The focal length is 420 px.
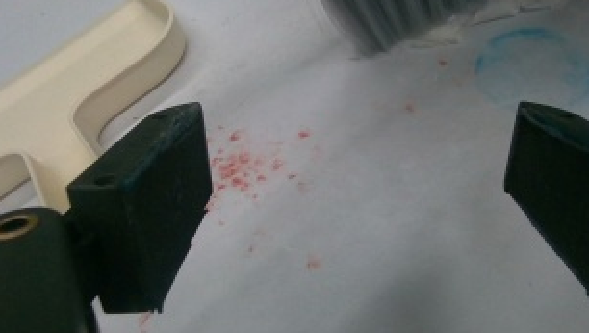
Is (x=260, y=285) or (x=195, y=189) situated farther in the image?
(x=260, y=285)

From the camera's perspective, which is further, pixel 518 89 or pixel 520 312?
pixel 518 89

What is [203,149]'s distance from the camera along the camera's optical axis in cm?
10.7

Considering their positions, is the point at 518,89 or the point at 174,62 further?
the point at 174,62

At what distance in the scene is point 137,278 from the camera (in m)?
0.08

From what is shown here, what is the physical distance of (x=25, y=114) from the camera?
0.25 meters

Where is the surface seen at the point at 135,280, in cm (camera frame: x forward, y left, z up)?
(8.0, 2.9, -2.1)

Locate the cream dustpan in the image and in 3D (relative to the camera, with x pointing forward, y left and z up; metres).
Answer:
(47, 87), at (0.259, 0.144, 0.047)

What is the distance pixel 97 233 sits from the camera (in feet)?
0.25

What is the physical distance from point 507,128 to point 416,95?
1.54 inches

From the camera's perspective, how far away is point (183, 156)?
9.6 centimetres

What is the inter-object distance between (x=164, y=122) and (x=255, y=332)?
7.6 cm

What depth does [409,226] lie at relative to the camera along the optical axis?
0.461ft

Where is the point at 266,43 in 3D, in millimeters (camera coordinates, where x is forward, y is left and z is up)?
(224, 14, 66)

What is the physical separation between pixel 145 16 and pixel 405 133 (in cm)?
18.8

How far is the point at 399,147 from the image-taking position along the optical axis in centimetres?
16.0

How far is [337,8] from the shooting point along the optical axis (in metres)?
0.17

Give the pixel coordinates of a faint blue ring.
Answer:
[534,70]

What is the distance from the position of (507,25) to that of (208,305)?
170 mm
